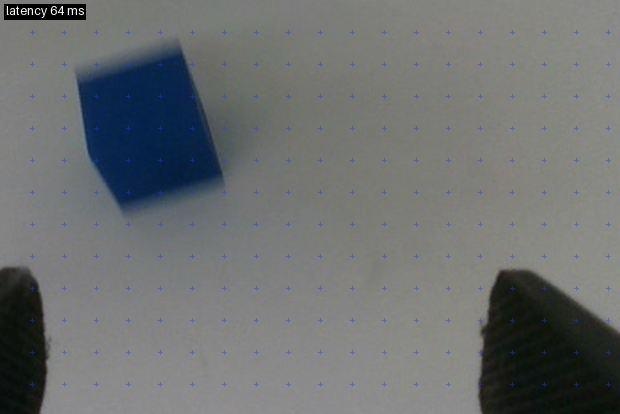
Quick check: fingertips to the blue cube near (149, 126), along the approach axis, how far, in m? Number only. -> 0.218
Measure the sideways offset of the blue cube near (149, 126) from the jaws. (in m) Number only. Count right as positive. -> -0.036
